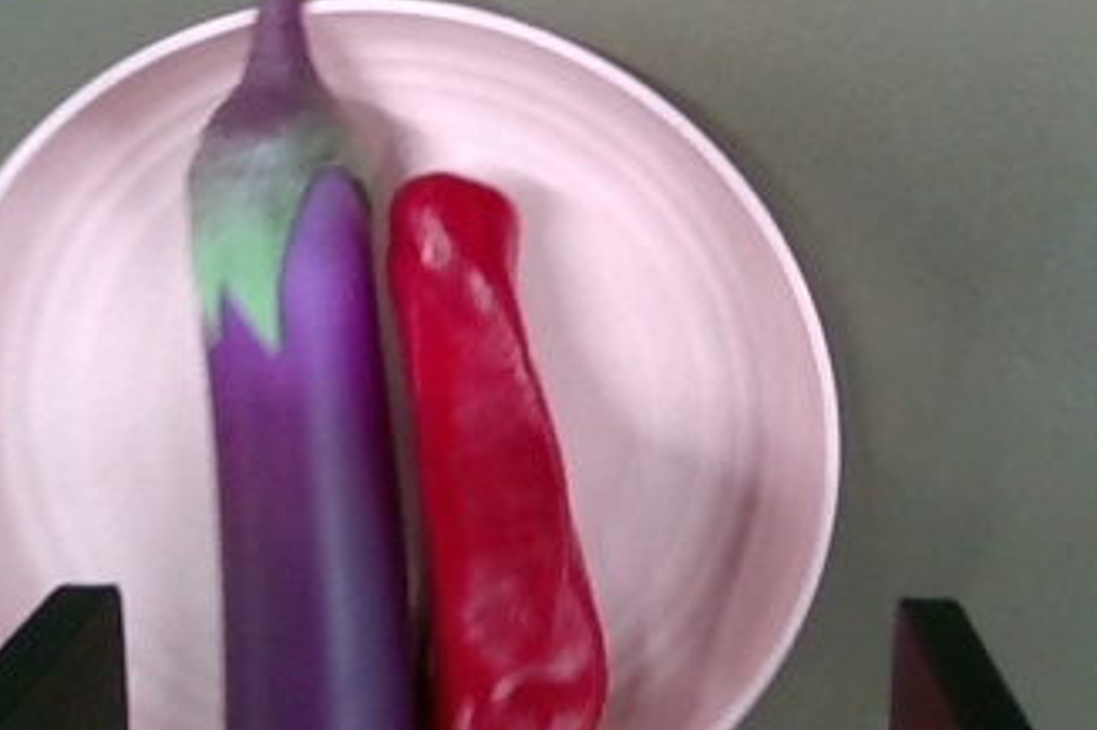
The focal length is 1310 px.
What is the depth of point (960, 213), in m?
0.298
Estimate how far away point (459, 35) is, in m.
0.270
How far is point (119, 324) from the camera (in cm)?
29.6
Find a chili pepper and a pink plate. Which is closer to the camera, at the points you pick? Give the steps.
Chili pepper: pixel (519, 677), depth ≈ 26.3 cm
Pink plate: pixel (674, 334), depth ≈ 29.5 cm
Compare the depths: 26.3 < 29.5
Answer: chili pepper
